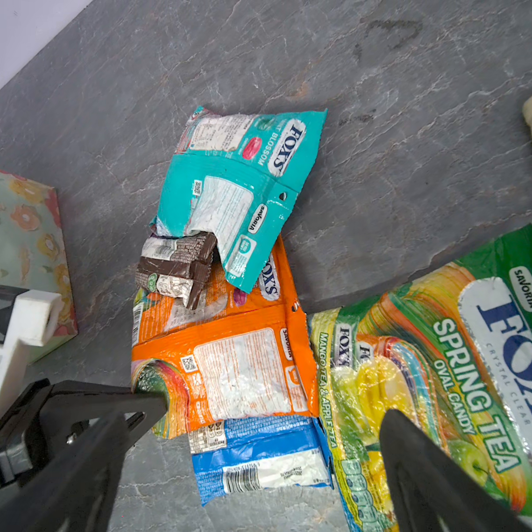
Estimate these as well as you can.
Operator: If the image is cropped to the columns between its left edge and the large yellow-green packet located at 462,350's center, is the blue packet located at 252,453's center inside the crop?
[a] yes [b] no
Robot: [a] yes
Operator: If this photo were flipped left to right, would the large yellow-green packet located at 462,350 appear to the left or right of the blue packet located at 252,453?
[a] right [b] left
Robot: [b] left
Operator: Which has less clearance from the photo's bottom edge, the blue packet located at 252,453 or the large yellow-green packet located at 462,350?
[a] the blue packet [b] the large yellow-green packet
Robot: [a] the blue packet
